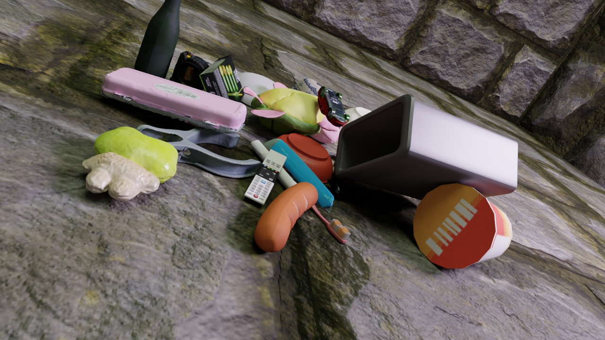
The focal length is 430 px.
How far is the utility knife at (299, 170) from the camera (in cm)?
66.2
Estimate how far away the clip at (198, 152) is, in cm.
57.5
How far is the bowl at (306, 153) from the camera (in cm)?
73.3
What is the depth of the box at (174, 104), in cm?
63.1
